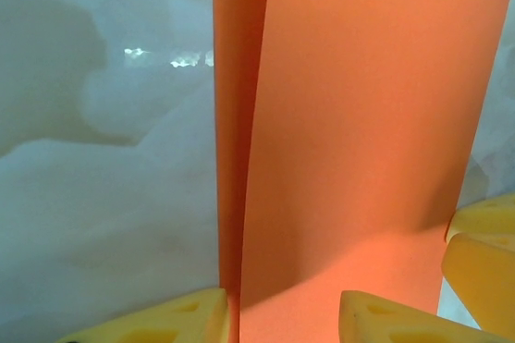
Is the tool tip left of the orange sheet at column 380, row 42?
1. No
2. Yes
2.
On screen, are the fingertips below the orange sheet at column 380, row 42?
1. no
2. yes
2.
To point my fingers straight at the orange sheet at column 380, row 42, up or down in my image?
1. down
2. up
2.
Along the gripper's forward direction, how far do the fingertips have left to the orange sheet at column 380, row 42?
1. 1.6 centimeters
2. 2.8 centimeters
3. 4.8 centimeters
2.
